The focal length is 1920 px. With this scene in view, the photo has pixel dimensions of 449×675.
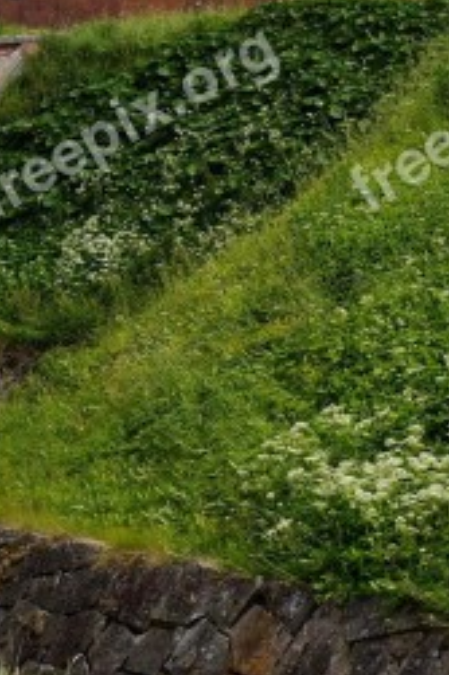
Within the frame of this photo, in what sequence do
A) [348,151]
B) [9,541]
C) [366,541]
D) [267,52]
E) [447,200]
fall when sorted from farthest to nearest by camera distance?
1. [267,52]
2. [348,151]
3. [447,200]
4. [9,541]
5. [366,541]

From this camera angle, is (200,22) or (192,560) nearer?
(192,560)

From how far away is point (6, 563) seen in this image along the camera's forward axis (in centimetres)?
1365

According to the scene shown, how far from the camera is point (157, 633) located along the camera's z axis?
1179 centimetres

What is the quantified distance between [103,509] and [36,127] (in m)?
13.5

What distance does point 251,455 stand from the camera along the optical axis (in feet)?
43.5

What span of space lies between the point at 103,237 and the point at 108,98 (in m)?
4.16

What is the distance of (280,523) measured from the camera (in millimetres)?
11863

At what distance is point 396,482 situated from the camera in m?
11.7

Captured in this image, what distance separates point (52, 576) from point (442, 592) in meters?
3.58

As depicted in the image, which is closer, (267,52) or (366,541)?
(366,541)

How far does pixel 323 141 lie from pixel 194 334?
20.9 ft

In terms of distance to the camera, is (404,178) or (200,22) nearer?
(404,178)

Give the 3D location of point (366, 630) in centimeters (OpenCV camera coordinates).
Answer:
(78, 159, 1061)

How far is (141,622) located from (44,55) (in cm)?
1730

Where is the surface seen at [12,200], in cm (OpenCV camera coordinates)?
(-278, -180, 2505)

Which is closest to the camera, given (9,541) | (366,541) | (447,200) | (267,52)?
(366,541)

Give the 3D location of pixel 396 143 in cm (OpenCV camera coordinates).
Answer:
(177, -199, 1969)

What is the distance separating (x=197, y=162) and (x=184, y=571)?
1191cm

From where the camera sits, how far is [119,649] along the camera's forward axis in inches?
470

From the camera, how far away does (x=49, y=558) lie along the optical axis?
13282 millimetres

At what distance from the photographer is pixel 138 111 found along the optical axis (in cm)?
2561

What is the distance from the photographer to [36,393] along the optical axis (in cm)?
1794
